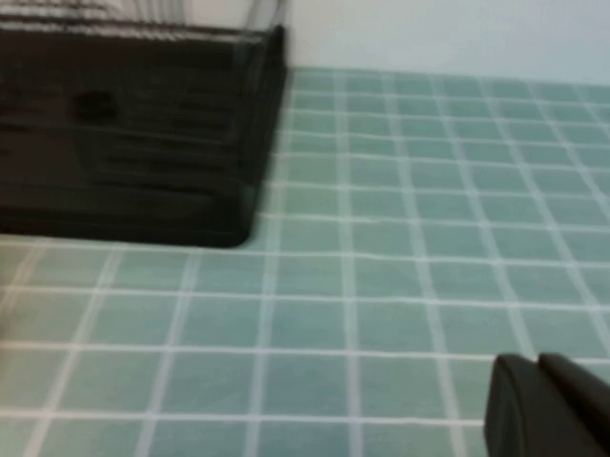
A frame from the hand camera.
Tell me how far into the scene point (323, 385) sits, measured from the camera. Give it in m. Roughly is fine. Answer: 0.28
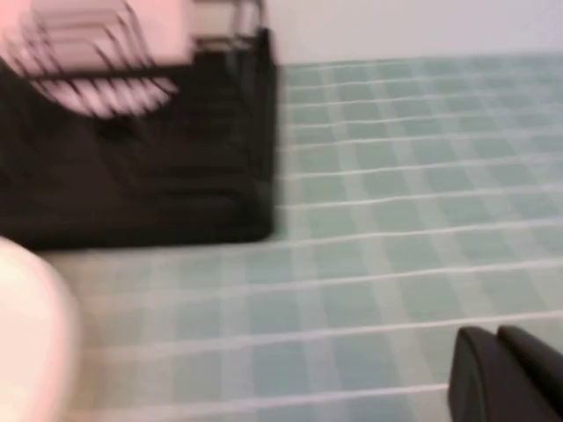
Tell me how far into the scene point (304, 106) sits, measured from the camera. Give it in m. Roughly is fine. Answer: 0.49
